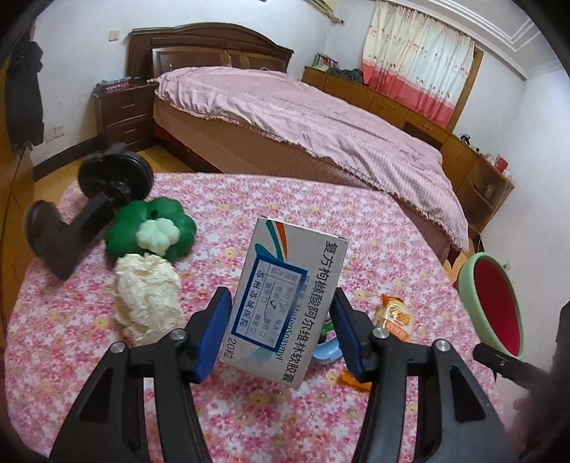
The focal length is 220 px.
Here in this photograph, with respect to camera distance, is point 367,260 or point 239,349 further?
point 367,260

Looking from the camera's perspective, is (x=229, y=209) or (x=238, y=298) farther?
(x=229, y=209)

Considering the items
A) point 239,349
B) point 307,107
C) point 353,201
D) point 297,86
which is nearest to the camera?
point 239,349

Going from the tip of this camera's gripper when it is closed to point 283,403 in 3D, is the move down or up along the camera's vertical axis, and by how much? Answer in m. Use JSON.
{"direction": "down", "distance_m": 0.084}

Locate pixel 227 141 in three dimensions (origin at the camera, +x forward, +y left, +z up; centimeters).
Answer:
(93.7, 25.9, 44.1)

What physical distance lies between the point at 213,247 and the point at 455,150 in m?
3.01

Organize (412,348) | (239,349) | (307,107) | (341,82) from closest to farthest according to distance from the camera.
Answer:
(412,348) < (239,349) < (307,107) < (341,82)

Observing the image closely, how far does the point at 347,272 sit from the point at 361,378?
0.17 meters

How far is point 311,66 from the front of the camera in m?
2.67

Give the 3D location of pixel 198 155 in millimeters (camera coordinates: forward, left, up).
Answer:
(1118, 472, 456)

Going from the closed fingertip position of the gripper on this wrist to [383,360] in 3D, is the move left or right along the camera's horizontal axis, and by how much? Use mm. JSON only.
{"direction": "right", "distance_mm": 35}

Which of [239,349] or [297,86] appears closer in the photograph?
[239,349]

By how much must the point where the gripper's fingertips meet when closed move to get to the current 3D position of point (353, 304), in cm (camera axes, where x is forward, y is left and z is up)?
(6.8, -7.0, -3.2)

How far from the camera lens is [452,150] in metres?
1.96

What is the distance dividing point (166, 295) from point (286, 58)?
3105mm

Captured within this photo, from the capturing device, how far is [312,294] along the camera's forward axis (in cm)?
10.4

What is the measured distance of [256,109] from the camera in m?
0.89

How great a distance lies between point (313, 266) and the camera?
0.11m

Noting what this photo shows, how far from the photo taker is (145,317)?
10.9 centimetres

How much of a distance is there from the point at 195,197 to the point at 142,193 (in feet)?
0.23

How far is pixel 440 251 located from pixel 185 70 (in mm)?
1957

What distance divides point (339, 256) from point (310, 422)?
0.410 ft

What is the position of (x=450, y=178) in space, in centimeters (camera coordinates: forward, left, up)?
(207.3, -210.4, 71.9)

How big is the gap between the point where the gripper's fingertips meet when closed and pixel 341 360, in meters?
0.09

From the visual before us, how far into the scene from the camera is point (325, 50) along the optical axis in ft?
8.41

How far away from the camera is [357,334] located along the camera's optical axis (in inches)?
3.02

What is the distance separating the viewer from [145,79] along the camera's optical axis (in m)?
1.08
